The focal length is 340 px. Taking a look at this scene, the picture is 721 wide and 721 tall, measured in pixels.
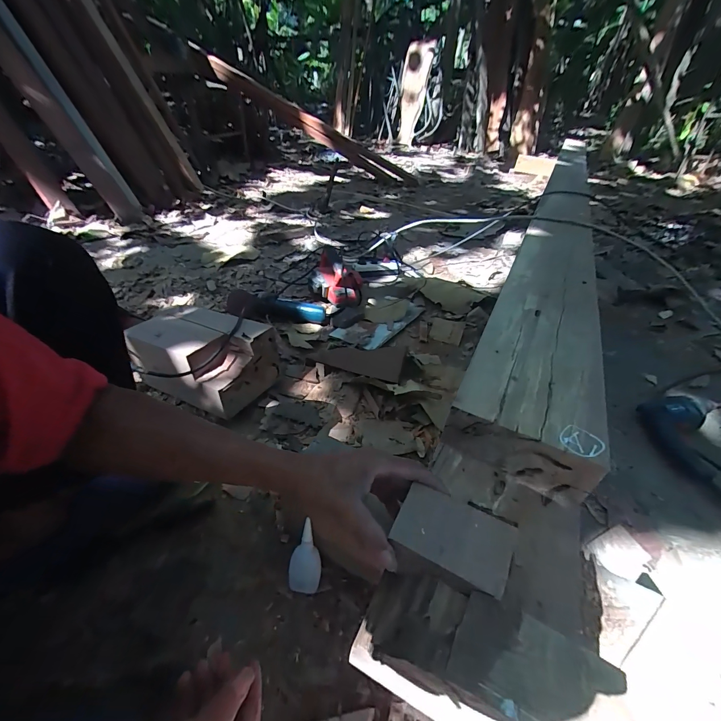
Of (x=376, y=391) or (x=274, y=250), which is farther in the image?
(x=274, y=250)

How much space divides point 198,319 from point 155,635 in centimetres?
56.2

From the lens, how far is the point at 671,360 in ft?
3.115

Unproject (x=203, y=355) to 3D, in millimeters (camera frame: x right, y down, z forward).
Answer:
(-303, -10, 654)

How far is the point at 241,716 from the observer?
0.279 m

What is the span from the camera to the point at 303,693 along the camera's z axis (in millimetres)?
405

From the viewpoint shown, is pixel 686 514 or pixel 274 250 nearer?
pixel 686 514

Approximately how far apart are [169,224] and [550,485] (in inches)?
78.66

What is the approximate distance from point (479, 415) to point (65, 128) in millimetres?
2177

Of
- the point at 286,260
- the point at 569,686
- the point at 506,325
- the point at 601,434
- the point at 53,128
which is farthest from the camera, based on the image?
the point at 53,128

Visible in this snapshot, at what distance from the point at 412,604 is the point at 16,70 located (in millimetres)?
2302

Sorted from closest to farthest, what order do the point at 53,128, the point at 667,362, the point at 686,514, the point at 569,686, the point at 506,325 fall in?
1. the point at 569,686
2. the point at 506,325
3. the point at 686,514
4. the point at 667,362
5. the point at 53,128

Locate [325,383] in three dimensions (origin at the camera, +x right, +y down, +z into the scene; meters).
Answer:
(-0.085, 0.056, 0.822)

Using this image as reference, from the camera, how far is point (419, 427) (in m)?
0.712

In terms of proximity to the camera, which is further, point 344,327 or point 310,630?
point 344,327

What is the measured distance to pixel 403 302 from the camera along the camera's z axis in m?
1.072

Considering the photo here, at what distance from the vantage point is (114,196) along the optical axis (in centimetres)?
161.8

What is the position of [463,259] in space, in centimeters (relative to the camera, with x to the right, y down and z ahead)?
(44.6, -43.7, 146.9)

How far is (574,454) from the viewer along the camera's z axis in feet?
1.186

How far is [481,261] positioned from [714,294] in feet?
2.851

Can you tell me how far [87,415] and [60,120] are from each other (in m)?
1.984

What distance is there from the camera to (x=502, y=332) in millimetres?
529

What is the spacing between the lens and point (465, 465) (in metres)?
0.423
